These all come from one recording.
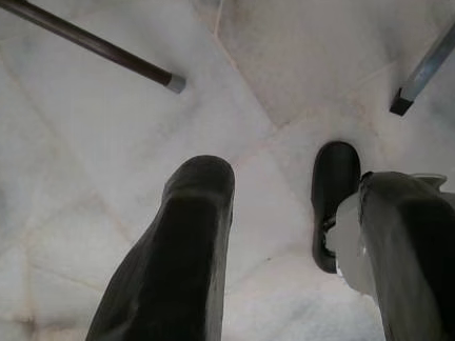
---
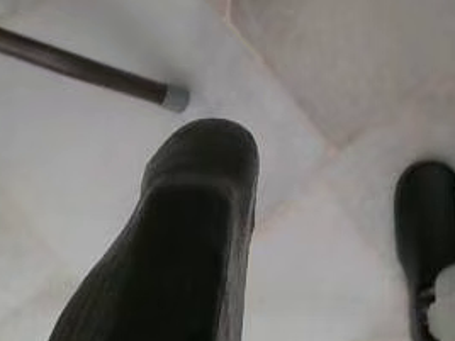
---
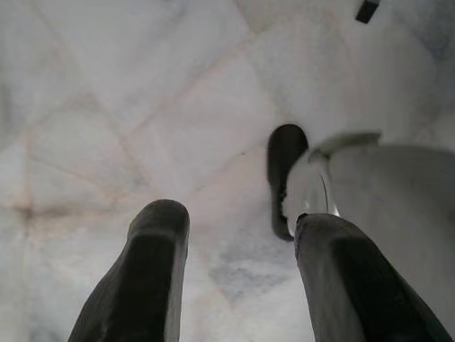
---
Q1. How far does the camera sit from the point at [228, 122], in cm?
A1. approx. 63.4 cm

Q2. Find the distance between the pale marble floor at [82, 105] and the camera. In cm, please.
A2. approx. 63.8 cm

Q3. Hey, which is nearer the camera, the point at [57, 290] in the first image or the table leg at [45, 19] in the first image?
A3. the table leg at [45, 19] in the first image

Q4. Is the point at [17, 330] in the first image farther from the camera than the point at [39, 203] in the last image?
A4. yes

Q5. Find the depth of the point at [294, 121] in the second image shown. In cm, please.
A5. approx. 67.5 cm

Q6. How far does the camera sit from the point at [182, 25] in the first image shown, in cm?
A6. approx. 64.2 cm

